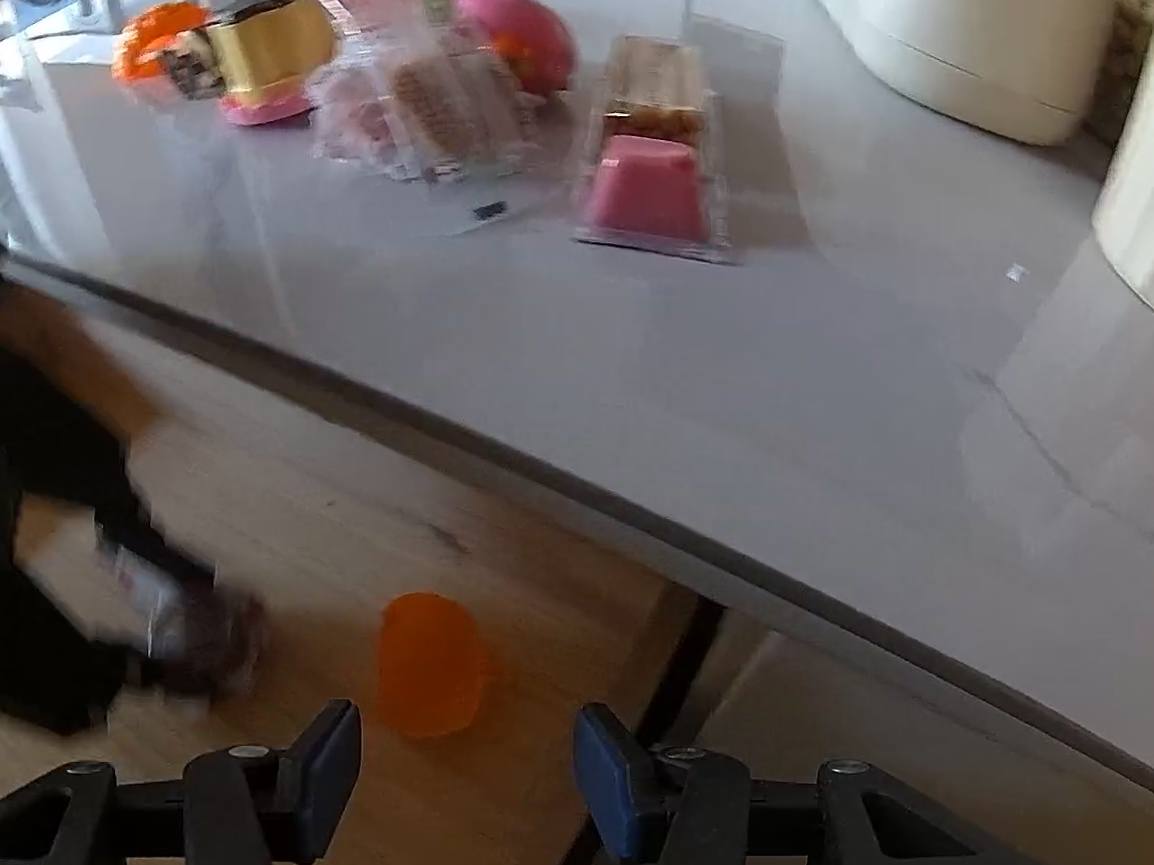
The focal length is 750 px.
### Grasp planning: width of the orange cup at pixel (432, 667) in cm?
Approx. 4.3 centimetres.

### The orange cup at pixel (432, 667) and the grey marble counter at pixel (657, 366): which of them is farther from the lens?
The orange cup.

